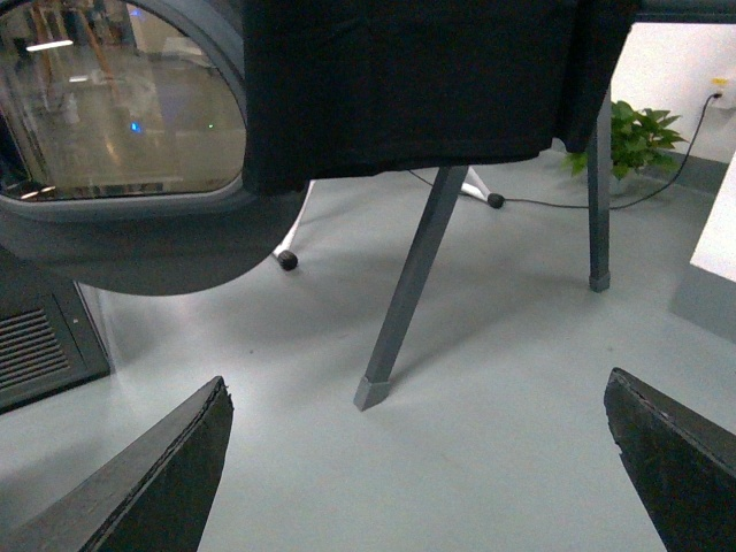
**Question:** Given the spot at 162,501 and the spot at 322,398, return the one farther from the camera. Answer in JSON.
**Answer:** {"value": "spot at 322,398"}

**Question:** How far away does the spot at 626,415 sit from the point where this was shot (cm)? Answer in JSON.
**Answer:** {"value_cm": 9.2}

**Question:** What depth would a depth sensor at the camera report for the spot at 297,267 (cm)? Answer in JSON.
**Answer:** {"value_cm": 123.6}

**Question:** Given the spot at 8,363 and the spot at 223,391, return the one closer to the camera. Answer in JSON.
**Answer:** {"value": "spot at 223,391"}

